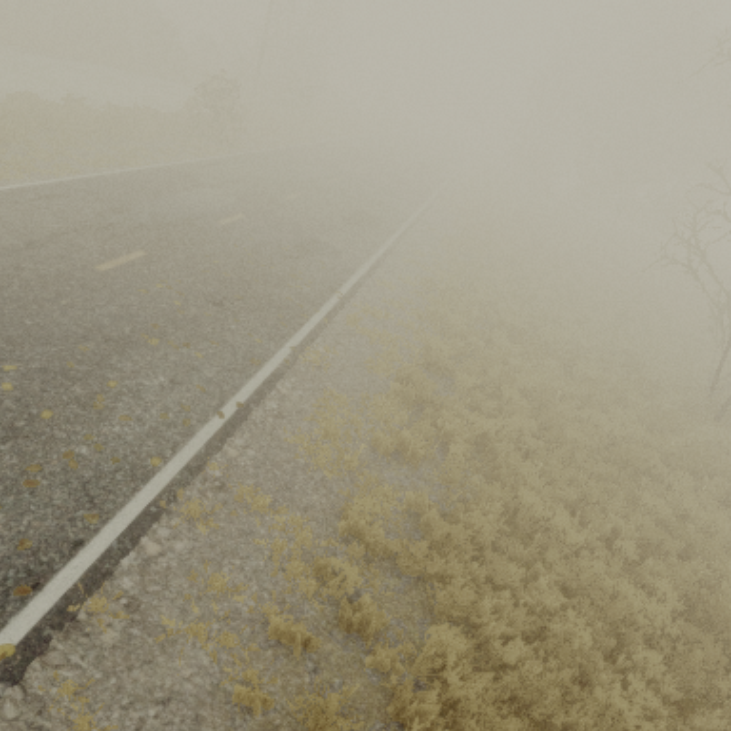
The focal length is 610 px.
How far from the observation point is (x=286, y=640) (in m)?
5.83

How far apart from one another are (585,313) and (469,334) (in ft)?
26.4

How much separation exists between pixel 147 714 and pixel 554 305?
1856 centimetres

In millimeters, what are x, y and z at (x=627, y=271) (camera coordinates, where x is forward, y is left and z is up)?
(31365, -13215, 4745)

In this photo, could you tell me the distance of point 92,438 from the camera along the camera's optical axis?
7051 mm

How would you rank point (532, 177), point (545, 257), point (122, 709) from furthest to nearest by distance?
point (532, 177)
point (545, 257)
point (122, 709)

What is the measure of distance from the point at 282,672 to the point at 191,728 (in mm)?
975

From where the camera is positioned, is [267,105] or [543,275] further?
[267,105]

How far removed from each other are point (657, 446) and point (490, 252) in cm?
1395

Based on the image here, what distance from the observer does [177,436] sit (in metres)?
7.73

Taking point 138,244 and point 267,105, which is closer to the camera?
point 138,244

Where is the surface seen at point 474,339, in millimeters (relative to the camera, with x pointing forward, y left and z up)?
(14615, -2592, 602)

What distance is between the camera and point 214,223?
15.3 metres

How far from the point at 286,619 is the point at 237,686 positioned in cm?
105

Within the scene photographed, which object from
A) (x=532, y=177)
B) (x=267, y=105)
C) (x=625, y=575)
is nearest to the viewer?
(x=625, y=575)

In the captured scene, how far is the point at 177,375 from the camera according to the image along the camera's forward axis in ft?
29.1

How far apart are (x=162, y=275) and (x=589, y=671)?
31.2 ft

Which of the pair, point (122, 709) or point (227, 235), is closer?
point (122, 709)

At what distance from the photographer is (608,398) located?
1436 cm

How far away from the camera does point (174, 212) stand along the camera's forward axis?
15.0m
